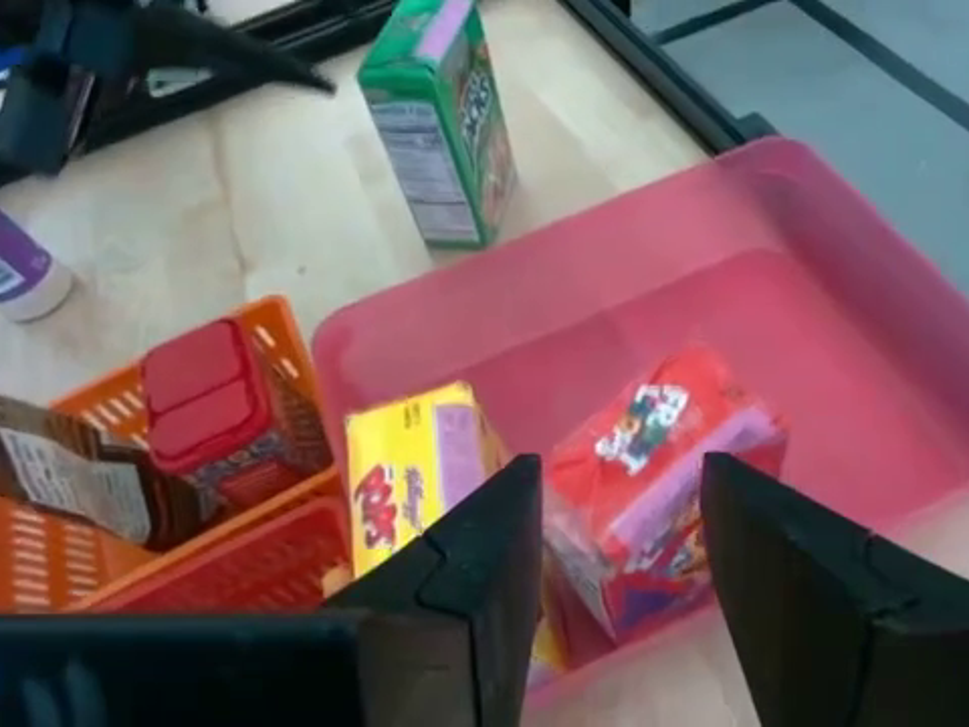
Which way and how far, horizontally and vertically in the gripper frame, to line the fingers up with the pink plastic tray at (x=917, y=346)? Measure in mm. right: 151 millimetres / down: 38 millimetres
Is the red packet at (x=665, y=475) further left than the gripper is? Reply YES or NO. NO
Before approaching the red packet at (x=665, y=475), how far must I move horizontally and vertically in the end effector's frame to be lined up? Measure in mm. right: 17 millimetres / down: 31 millimetres
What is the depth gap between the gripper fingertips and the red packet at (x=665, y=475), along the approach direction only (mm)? 55 millimetres
